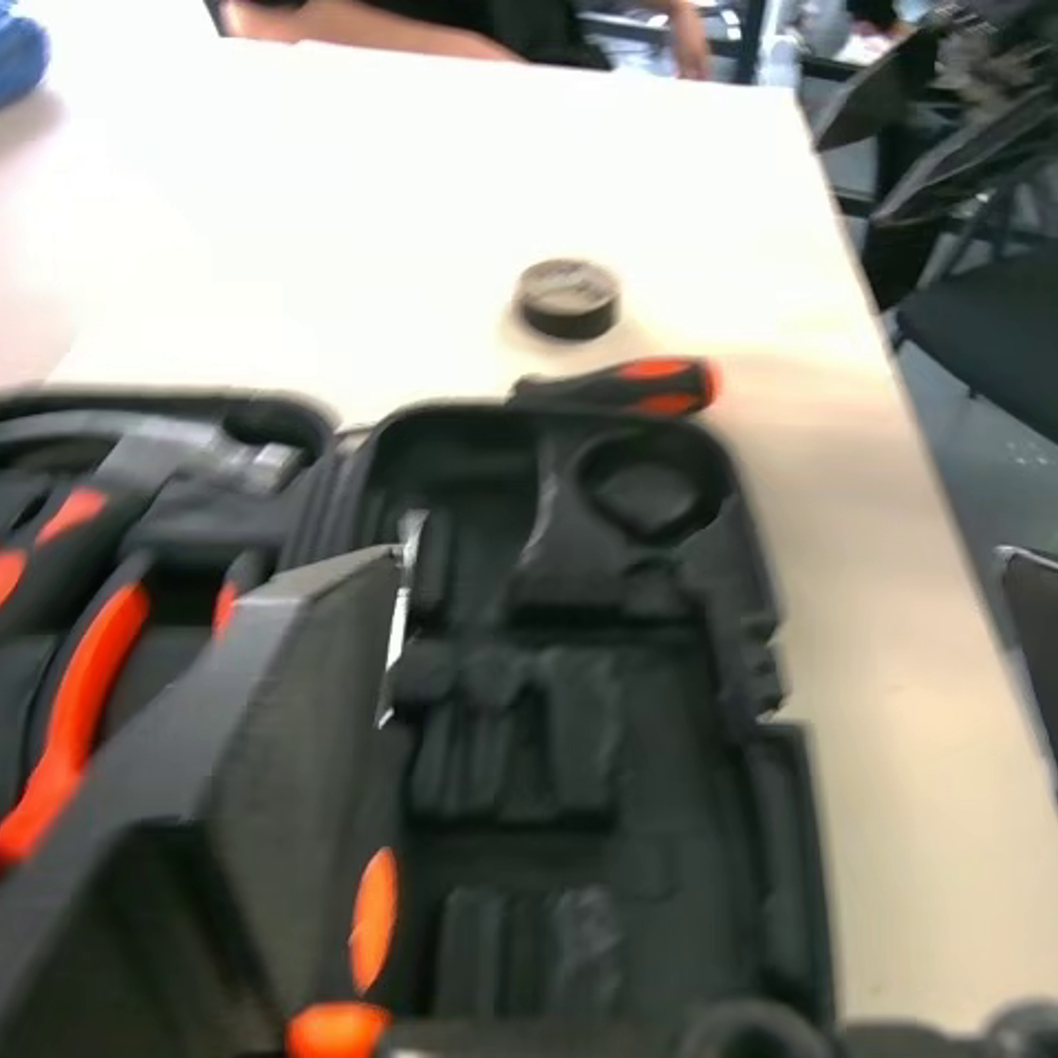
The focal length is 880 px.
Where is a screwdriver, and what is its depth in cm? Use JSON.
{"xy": [662, 384], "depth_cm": 38.0}
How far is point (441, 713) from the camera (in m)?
0.25
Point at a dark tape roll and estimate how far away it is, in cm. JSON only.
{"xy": [569, 298], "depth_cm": 43.6}
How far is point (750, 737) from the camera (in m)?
0.25
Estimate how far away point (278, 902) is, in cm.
7.1
